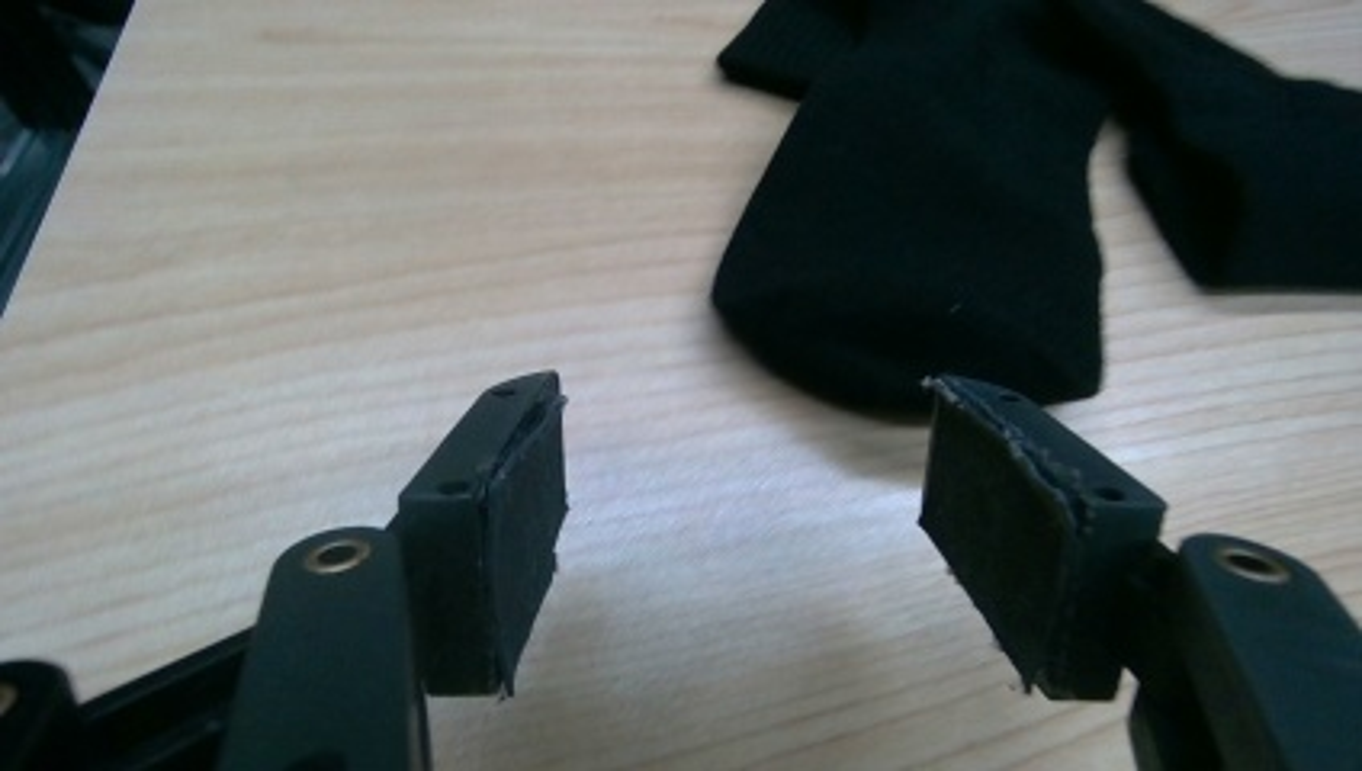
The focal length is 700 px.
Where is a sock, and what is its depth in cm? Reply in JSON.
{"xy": [910, 268], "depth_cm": 14.4}
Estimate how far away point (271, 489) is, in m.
0.126
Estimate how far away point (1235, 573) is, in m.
0.062
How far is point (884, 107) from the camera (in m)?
0.175
